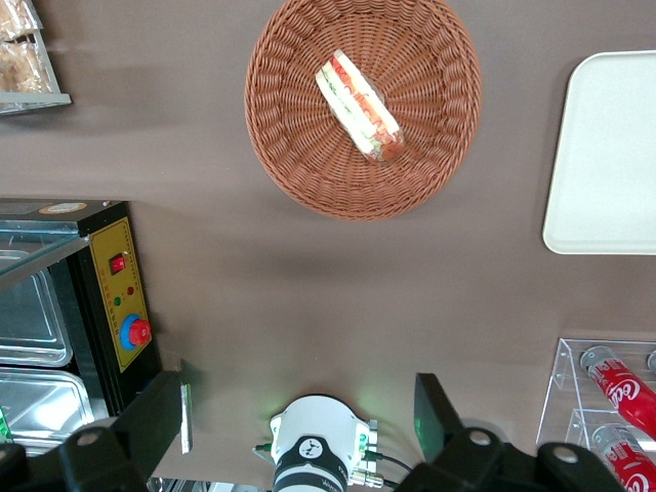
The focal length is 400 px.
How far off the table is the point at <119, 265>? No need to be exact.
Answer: 6 cm.
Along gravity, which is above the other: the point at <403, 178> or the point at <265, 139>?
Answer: The point at <265, 139>.
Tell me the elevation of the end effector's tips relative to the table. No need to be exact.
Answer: 45 cm.
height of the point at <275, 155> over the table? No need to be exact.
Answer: 4 cm.
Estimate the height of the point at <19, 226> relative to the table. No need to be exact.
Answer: 12 cm.
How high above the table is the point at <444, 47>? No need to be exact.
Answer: 3 cm.
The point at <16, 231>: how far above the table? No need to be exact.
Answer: 12 cm.
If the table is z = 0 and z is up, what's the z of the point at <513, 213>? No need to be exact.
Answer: 0 cm.
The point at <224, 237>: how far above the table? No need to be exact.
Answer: 0 cm.
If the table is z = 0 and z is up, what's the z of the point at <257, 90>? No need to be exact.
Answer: 4 cm.
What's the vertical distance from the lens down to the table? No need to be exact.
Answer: 58 cm.
